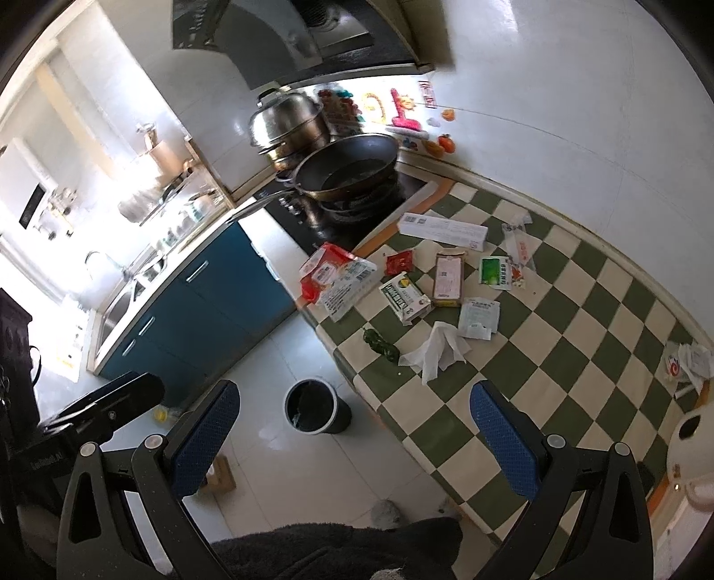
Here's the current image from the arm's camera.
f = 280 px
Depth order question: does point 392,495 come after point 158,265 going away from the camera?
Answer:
nope
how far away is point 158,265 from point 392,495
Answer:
around 159.8cm
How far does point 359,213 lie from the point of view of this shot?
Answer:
around 72.1cm
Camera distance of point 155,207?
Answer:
around 94.3cm
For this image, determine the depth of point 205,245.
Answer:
around 109.5cm
